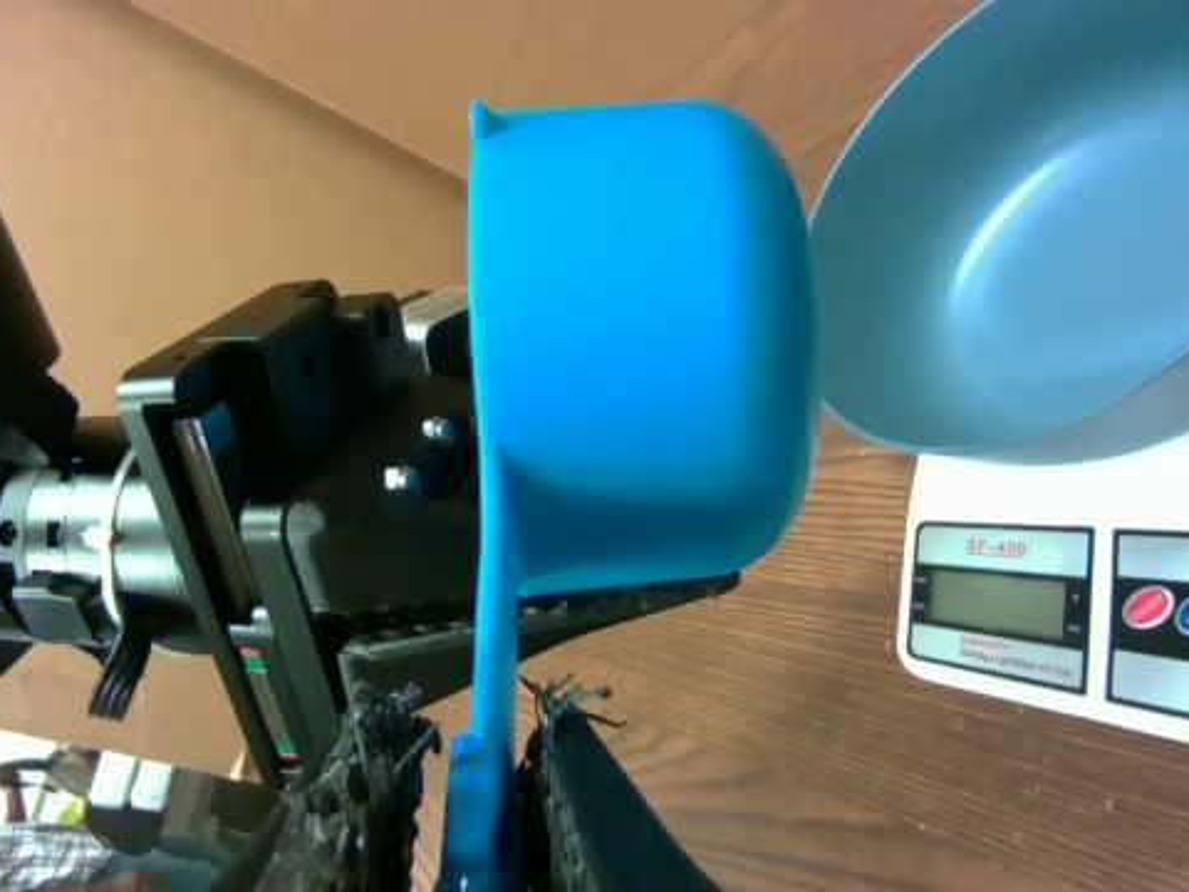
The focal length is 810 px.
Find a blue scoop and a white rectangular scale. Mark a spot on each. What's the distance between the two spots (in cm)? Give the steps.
Blue scoop: pixel (640, 293), depth ≈ 10.0 cm
White rectangular scale: pixel (1091, 581), depth ≈ 26.9 cm
Gap across the image ≈ 19.7 cm
Depth gap = 26.9 - 10.0 = 16.9 cm
Total distance = sqrt(gap across the image^2 + depth gap^2) = sqrt(19.7^2 + 16.9^2) = 26.0 cm
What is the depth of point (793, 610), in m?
0.404
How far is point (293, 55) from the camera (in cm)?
84.4
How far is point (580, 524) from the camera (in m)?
0.108
